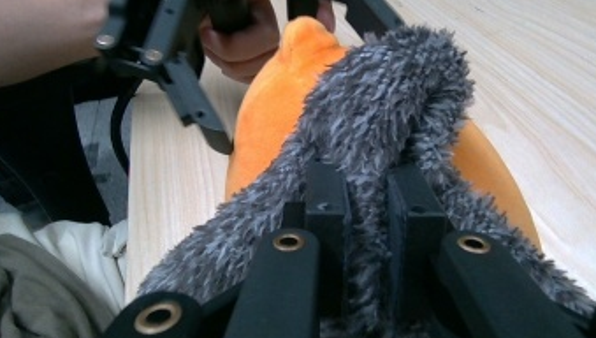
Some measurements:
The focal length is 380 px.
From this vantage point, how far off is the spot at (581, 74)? 269 millimetres
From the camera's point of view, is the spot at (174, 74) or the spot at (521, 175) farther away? the spot at (521, 175)
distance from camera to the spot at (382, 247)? 80 millimetres
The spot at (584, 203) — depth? 201 millimetres
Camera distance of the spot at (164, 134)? 316 millimetres
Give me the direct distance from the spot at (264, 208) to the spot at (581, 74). 294 millimetres
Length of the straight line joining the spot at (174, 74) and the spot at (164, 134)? 169 millimetres
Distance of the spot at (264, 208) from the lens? 89 millimetres
